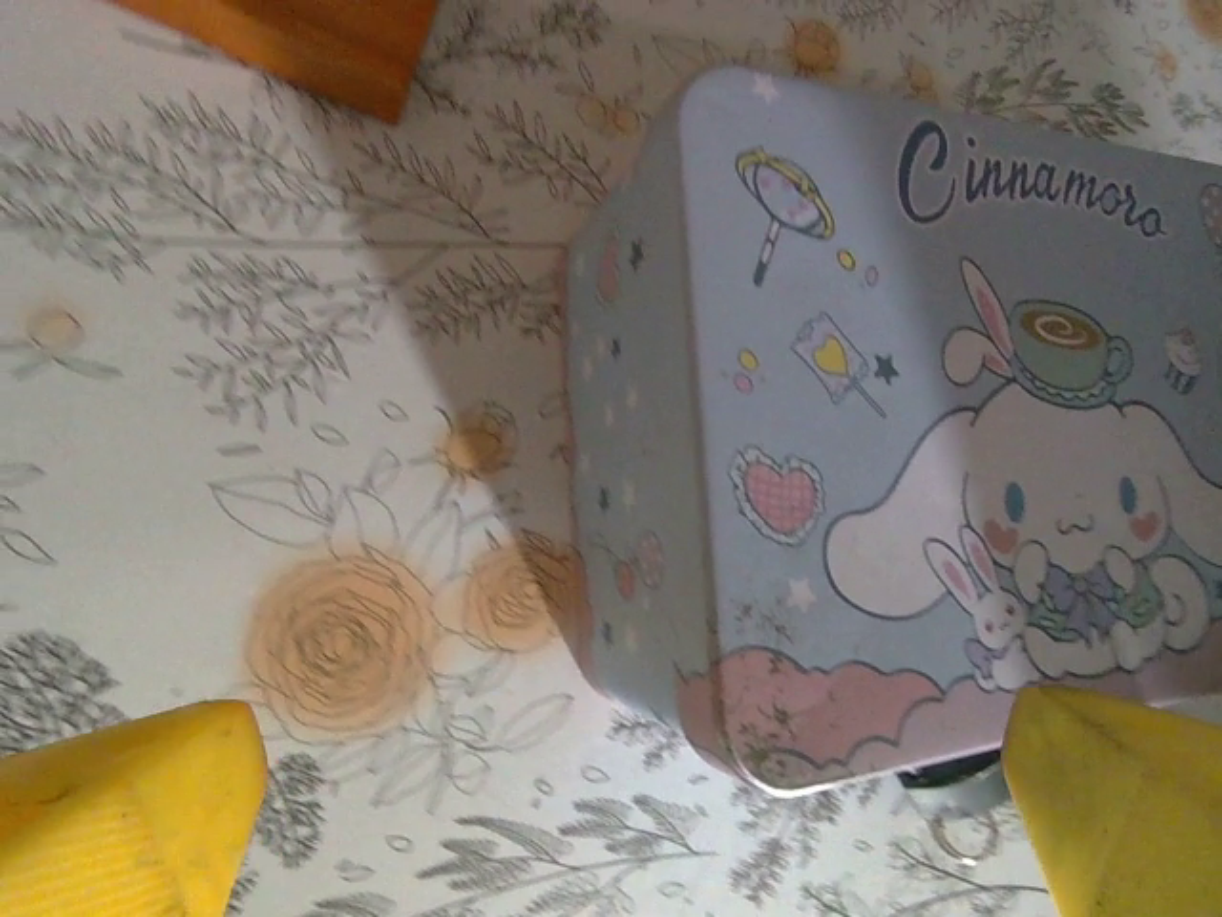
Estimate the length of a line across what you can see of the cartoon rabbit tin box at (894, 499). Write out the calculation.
True span: about 12.9 cm
Edge pixels: (894, 100), (894, 768)
Span in pixels = 768 - 100 = 668 px
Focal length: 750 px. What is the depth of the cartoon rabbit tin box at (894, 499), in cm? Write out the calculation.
Depth = focal length * true span / span in pixels = 750 * 12.9 / 668 = 14.5 cm
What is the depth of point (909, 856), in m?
0.218
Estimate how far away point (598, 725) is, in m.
0.188
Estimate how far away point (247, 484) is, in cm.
16.4
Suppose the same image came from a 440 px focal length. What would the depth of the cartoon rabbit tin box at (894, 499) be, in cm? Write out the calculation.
Depth = focal length * true span / span in pixels = 440 * 12.9 / 668 = 8.5 cm
